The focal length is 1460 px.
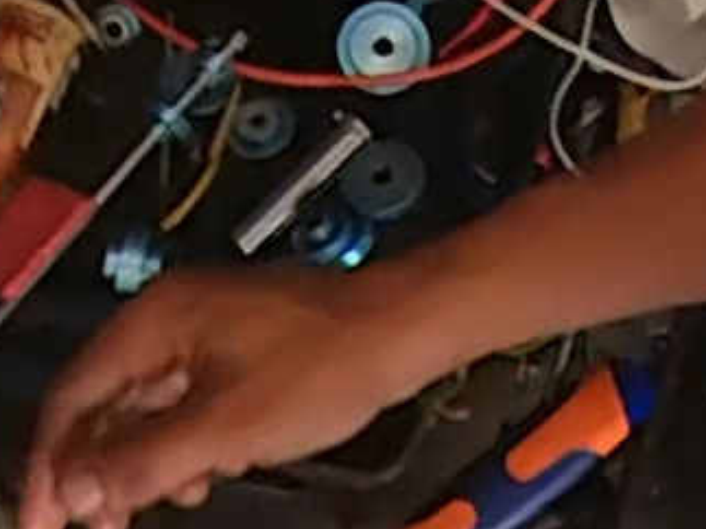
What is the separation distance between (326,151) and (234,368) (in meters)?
0.195

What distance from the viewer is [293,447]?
0.487m

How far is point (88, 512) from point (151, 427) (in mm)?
35

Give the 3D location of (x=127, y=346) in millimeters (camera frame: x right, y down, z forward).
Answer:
(-74, 27, 489)

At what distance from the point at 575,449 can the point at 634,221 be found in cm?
15.5

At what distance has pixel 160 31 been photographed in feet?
2.300

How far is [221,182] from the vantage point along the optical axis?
67.2 cm

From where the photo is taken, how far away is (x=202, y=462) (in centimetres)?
47.5

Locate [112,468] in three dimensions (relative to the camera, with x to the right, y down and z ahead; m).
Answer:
(-0.076, 0.065, 0.476)

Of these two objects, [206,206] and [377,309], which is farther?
[206,206]

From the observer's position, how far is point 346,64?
2.152 ft

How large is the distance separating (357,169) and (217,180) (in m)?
0.073

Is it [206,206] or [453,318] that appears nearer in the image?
[453,318]

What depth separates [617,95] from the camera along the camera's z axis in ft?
2.307

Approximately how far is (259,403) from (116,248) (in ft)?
0.637

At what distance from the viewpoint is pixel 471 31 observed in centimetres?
65.8

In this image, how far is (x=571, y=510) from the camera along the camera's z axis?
2.031ft

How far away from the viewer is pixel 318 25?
68.5 centimetres

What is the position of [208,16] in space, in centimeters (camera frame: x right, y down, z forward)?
(-6.8, -11.7, 69.0)

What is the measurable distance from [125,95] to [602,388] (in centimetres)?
27.0

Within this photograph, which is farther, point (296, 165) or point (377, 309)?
point (296, 165)
